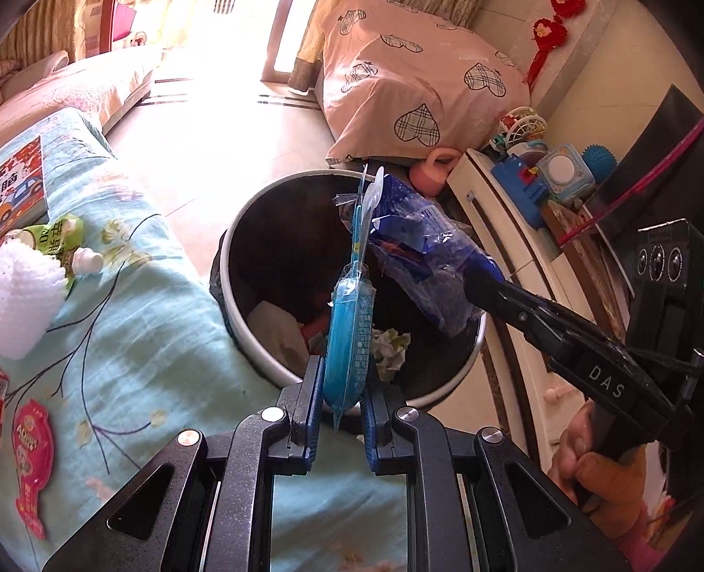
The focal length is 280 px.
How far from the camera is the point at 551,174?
773mm

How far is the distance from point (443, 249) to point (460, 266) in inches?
0.54

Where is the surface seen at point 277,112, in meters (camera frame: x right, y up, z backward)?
(-0.404, 0.982, -1.311)

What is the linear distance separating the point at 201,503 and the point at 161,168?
3.874ft

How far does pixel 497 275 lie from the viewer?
0.141 metres

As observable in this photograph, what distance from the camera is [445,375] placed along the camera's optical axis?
180 mm

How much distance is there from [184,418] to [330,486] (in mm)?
87

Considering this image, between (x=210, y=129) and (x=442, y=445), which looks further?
(x=210, y=129)

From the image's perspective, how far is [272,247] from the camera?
0.236 metres

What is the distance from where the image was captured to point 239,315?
0.140 meters

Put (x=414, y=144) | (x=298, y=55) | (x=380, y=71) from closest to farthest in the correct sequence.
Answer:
(x=380, y=71)
(x=414, y=144)
(x=298, y=55)

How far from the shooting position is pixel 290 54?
1.414m

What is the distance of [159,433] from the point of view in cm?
10.9

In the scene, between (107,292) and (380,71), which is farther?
(380,71)

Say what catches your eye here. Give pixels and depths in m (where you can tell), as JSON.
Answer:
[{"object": "pink packet", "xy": [33, 451]}, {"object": "crumpled blue plastic wrapper", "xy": [419, 248], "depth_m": 0.139}, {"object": "green pouch", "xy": [58, 234]}, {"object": "book", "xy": [17, 189]}, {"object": "cream cabinet", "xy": [496, 230], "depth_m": 0.898}, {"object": "round dark trash bin", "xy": [228, 284], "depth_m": 0.147}]

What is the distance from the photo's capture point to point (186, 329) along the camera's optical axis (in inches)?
5.45

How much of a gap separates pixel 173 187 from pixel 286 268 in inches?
34.16

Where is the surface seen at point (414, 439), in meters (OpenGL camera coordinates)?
(0.018, -0.044, -0.070)
